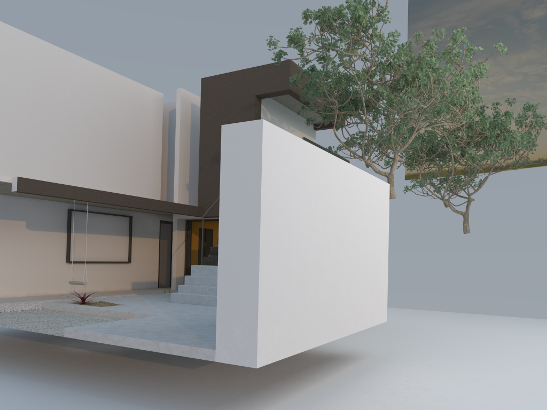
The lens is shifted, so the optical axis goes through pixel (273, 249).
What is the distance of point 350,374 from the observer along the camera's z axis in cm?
691

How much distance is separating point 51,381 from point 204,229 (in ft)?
28.7

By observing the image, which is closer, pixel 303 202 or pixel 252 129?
pixel 252 129

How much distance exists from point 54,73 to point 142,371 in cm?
785

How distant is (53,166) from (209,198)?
3794 mm

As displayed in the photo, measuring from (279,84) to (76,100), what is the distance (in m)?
4.95

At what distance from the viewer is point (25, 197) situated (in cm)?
1039

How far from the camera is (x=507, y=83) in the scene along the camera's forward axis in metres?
19.4

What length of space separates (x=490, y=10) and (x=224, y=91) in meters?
14.3

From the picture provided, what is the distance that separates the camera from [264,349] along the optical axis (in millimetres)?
4557

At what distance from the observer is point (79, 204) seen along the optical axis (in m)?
11.6

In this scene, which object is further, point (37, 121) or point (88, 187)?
point (88, 187)

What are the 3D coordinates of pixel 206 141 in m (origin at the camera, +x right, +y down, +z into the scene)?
(-1.79, -2.89, 12.62)

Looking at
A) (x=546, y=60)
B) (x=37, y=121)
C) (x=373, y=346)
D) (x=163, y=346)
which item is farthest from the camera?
(x=546, y=60)

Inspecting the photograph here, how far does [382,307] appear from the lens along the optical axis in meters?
7.85

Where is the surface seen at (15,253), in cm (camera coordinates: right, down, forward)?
(-559, 9, 1020)

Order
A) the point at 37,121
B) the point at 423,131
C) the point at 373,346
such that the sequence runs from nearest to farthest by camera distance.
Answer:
the point at 373,346 < the point at 37,121 < the point at 423,131

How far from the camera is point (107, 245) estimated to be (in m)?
12.3

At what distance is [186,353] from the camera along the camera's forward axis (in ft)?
16.0

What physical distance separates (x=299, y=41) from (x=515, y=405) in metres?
6.34

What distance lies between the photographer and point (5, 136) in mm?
9994

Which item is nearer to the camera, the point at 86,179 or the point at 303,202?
the point at 303,202

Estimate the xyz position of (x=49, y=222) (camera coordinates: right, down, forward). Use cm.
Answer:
(-518, -63, 1089)
